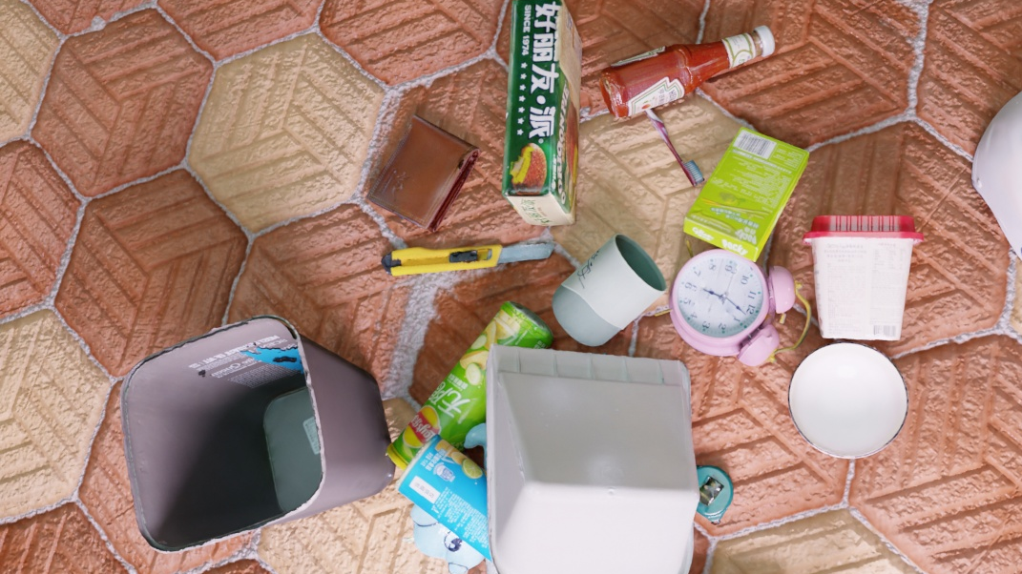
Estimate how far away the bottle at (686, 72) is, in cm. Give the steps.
Edges: (602, 97), (772, 34)
Real span across the line of sight ~ 21.0 cm
Span in pixels = sqrt((772 - 602)**2 + (97 - 34)**2) = 181 px
Focal length ~ 880 px
Depth = focal length * real span / span in pixels = 880 * 21.0 / 181 = 102.1 cm
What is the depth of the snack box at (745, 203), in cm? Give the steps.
Edges: (773, 138), (717, 246)
Real span across the line of sight ~ 13.3 cm
Span in pixels = sqrt((773 - 717)**2 + (246 - 138)**2) = 122 px
Depth = focal length * real span / span in pixels = 880 * 13.3 / 122 = 95.9 cm
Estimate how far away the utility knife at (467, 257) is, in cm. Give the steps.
Edges: (381, 263), (552, 249)
Real span across the line of sight ~ 20.4 cm
Span in pixels = sqrt((552 - 381)**2 + (263 - 249)**2) = 172 px
Depth = focal length * real span / span in pixels = 880 * 20.4 / 172 = 104.4 cm
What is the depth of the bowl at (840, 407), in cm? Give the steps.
Edges: (788, 400), (908, 400)
Real span across the line of sight ~ 12.3 cm
Span in pixels = 908 - 788 = 120 px
Depth = focal length * real span / span in pixels = 880 * 12.3 / 120 = 90.2 cm
